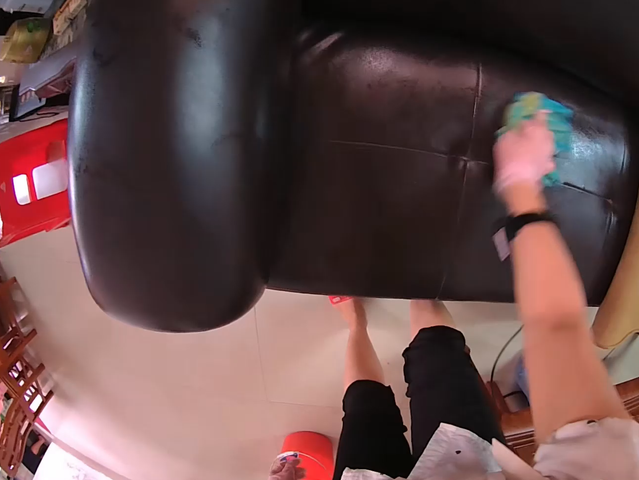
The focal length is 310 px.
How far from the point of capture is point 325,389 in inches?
44.83

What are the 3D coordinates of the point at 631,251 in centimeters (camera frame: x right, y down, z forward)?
(68.2, 0.6, 40.4)

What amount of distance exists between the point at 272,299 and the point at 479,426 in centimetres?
76.5

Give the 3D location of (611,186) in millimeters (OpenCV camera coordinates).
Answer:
(610, -136, 417)

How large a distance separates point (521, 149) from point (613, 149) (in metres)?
0.308

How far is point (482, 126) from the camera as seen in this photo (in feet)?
1.441

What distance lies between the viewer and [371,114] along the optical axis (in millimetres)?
456

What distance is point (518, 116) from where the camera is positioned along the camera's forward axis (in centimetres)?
37.7

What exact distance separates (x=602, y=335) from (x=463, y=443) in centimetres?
50.9

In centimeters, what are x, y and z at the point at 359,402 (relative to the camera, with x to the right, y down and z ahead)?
(8.5, 39.1, 65.7)

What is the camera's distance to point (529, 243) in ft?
1.074

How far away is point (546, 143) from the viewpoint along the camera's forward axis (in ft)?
1.226

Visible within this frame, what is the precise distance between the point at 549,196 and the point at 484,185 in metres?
0.132

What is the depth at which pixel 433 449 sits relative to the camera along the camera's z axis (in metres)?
0.374

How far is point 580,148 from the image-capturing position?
402mm

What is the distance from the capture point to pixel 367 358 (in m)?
0.778
